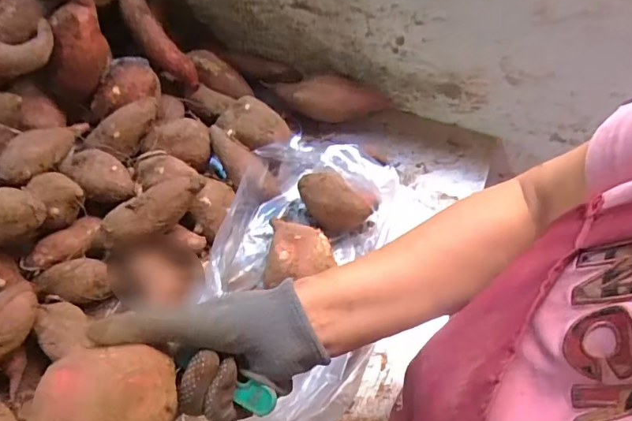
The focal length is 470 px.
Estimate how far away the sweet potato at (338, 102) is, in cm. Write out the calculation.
Opposite edges: (279, 99), (388, 99)
True span: about 15.3 cm
Span in pixels = 388 - 279 = 109 px
Depth = focal length * true span / span in pixels = 470 * 15.3 / 109 = 66.0 cm
